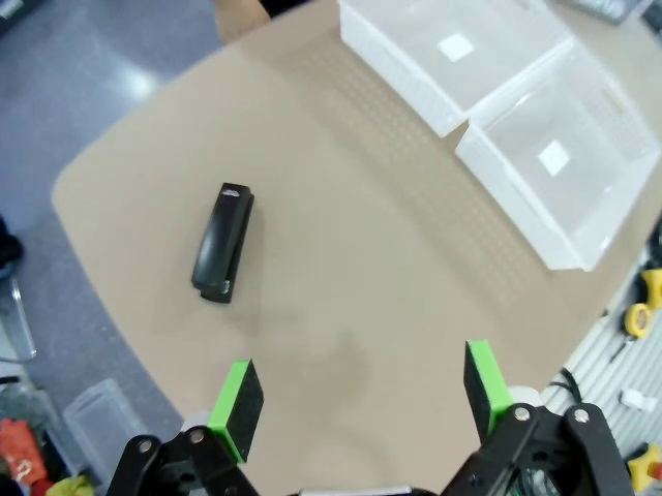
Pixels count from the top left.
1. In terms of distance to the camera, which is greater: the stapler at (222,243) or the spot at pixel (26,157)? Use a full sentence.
Between the stapler at (222,243) and the spot at pixel (26,157), the object deeper in the scene is the spot at pixel (26,157).
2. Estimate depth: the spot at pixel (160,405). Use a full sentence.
Measured from the camera, the spot at pixel (160,405) is 115 centimeters away.
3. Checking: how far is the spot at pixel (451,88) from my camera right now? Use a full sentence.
Seen from the camera, the spot at pixel (451,88) lies at a depth of 45 centimeters.
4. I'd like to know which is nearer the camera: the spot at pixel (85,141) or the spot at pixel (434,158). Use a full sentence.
Of the spot at pixel (85,141) and the spot at pixel (434,158), nearest the camera position is the spot at pixel (434,158).
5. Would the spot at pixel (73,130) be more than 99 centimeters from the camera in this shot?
yes
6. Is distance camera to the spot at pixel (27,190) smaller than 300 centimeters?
yes
